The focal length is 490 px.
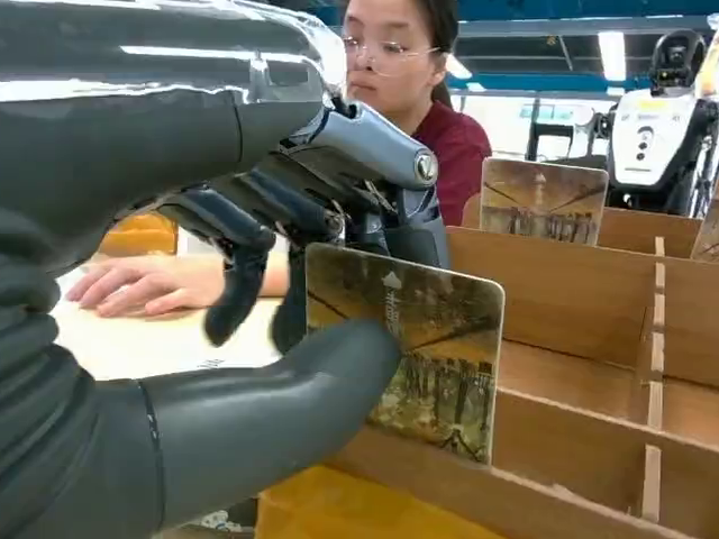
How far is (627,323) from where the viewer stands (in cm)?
18.7

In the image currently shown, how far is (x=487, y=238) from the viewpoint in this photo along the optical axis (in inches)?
8.33

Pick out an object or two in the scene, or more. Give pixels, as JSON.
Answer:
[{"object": "card", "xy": [420, 352]}]

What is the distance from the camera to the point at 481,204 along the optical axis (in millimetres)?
216

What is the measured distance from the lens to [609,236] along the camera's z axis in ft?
0.700
